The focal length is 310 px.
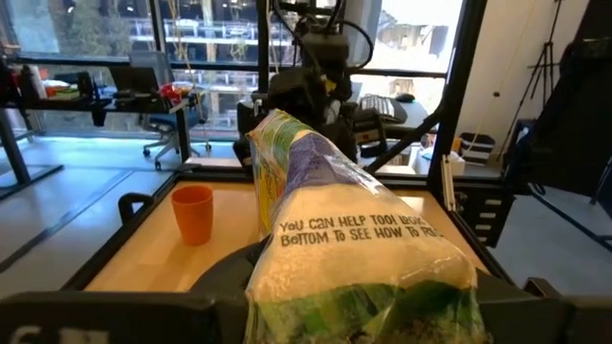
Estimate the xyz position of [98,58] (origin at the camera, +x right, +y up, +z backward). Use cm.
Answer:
(-232.7, 129.5, -339.9)

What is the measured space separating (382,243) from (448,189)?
82.2 centimetres

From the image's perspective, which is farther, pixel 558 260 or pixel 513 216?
pixel 513 216

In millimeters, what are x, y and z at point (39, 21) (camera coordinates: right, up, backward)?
(-2870, 1643, -3275)

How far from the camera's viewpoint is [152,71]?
2.25m

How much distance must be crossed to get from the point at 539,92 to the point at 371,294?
12.876ft

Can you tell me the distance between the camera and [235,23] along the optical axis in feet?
10.97

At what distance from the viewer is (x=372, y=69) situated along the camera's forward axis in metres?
3.40

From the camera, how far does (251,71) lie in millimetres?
3496

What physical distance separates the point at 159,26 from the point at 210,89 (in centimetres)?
82.7

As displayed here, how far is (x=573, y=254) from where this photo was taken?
6.401 feet

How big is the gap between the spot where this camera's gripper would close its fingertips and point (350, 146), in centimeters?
25.4

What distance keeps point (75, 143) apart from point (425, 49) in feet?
13.39

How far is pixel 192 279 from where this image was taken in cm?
53.4

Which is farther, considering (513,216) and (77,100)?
(513,216)

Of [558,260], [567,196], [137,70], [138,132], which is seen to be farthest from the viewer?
[138,132]

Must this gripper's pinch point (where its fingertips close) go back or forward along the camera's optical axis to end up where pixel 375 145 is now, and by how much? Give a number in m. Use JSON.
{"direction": "forward", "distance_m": 0.256}

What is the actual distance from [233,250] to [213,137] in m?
3.32

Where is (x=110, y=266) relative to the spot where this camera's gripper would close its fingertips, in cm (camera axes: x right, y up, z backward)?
(-36.9, -14.5, -44.5)

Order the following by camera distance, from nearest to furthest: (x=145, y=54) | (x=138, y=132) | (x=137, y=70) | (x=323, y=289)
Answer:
(x=323, y=289)
(x=137, y=70)
(x=145, y=54)
(x=138, y=132)

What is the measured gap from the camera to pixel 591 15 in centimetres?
220.8

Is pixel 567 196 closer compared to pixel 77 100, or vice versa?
pixel 77 100

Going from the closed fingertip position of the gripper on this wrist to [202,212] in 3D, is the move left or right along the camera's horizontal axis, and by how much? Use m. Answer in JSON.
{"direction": "left", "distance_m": 0.213}

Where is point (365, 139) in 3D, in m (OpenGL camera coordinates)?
(0.067, 0.042, -0.364)

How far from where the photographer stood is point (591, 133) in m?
2.48

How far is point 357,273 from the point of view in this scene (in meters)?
0.06

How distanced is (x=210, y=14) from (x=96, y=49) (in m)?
1.35
